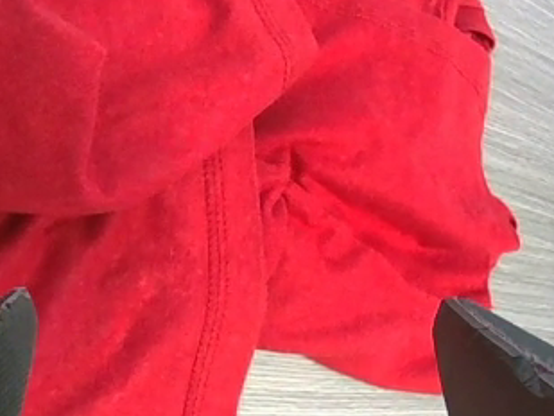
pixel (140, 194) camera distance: 24 centimetres.
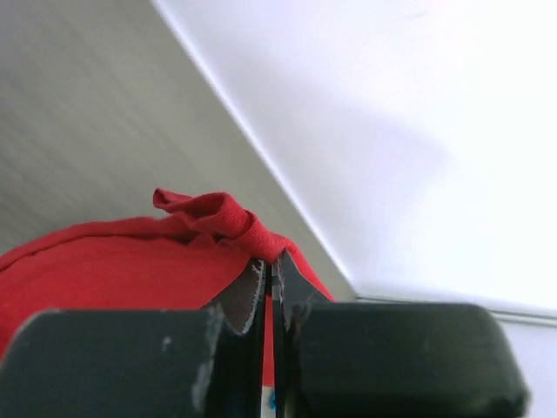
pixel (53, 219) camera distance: 44 centimetres.
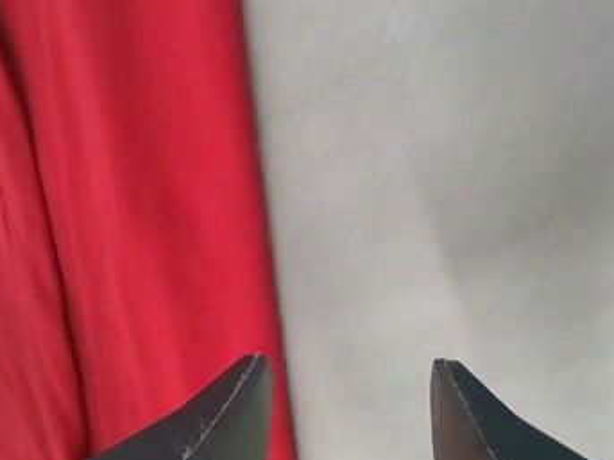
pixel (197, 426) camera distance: 10 centimetres.
